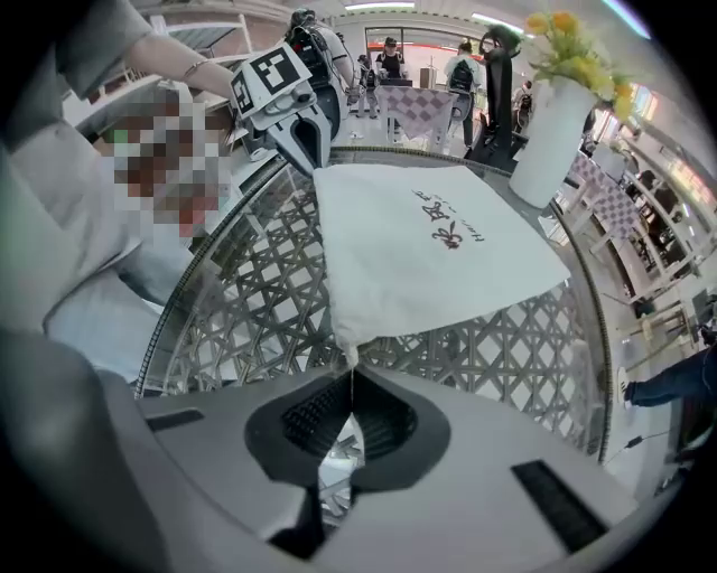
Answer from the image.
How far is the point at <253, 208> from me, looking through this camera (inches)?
I'd say 10.4 in.
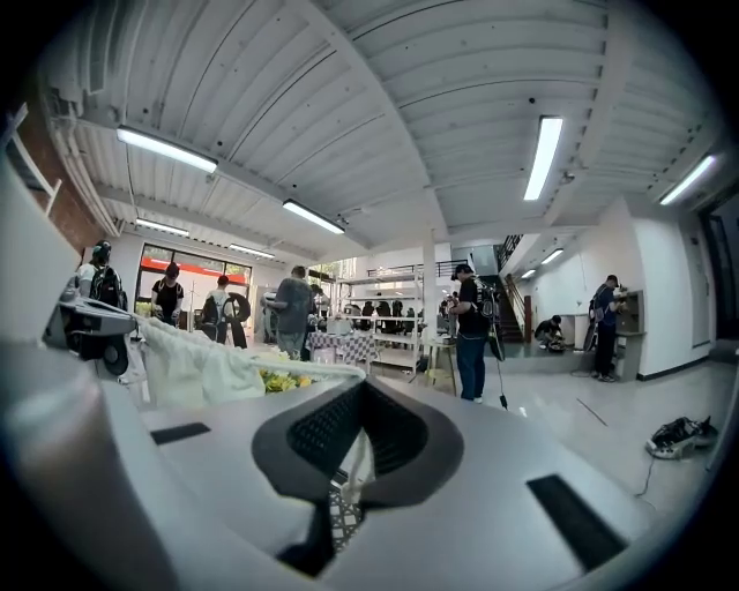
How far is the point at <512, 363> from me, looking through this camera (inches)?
I'd say 103.0 in.
